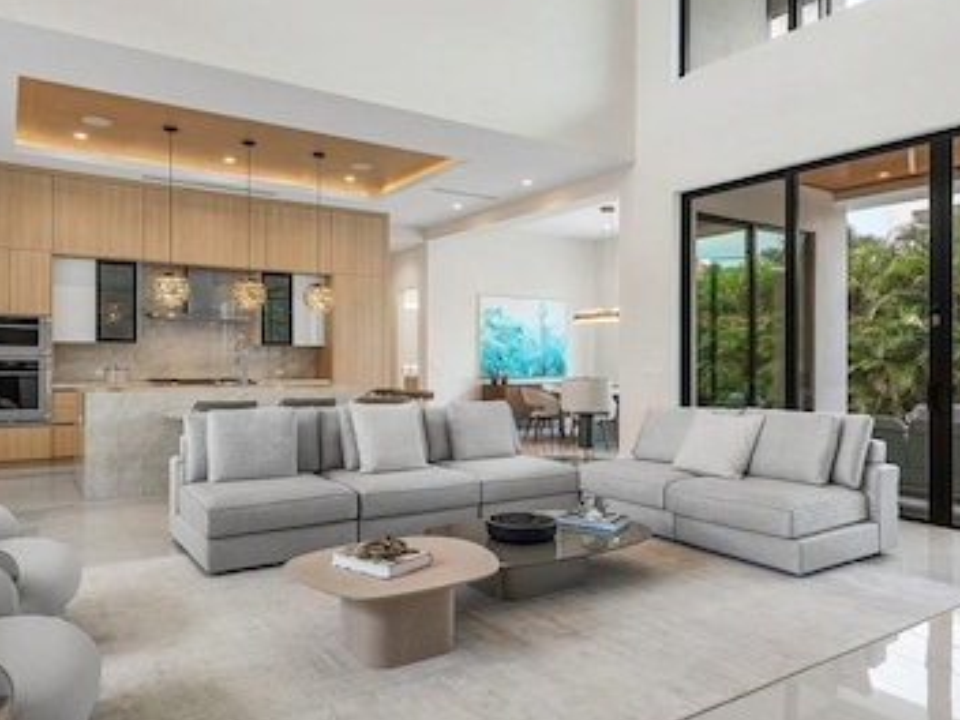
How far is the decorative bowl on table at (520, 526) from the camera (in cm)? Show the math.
Edges: (485, 528), (557, 528)
Actual size: about 37.8 cm
Size in the image = 557 - 485 = 72 px
Focal length: about 740 px
Distance = focal length * actual size / size in the image = 740 * 37.8 / 72 = 388.5 cm
